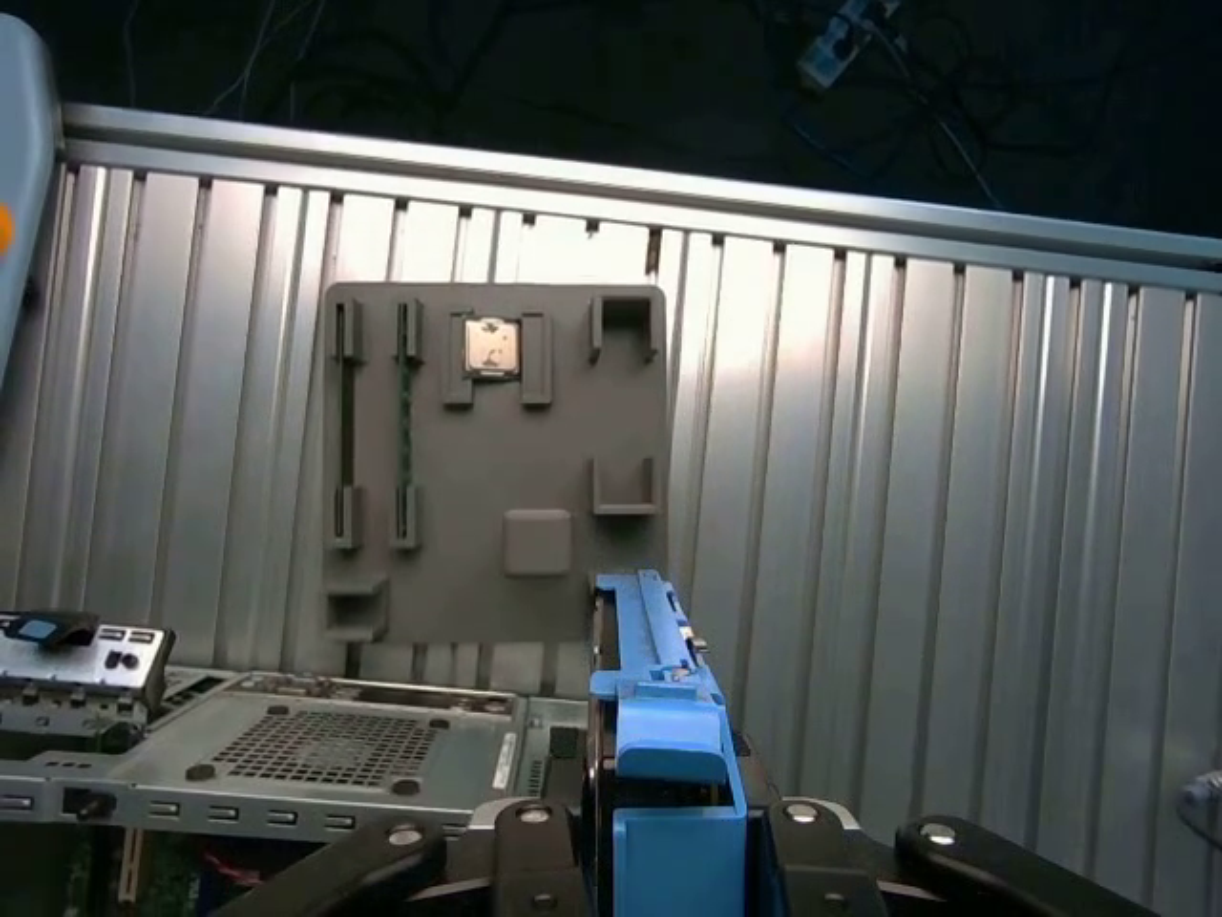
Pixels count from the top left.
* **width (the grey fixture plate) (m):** 0.204
